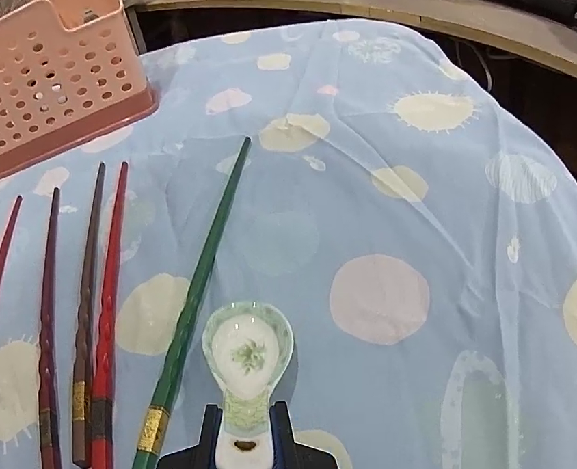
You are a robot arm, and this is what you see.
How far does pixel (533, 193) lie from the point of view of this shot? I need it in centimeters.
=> The camera is 22.4 centimeters from pixel (533, 193).
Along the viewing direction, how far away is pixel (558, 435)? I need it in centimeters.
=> Approximately 12.6 centimeters.
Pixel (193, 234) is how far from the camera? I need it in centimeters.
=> 23.9 centimeters or so.
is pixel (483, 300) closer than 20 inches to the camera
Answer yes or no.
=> Yes
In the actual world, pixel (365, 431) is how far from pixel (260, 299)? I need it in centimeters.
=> approx 8.0 centimeters
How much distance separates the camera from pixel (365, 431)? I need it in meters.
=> It's 0.145 meters away.
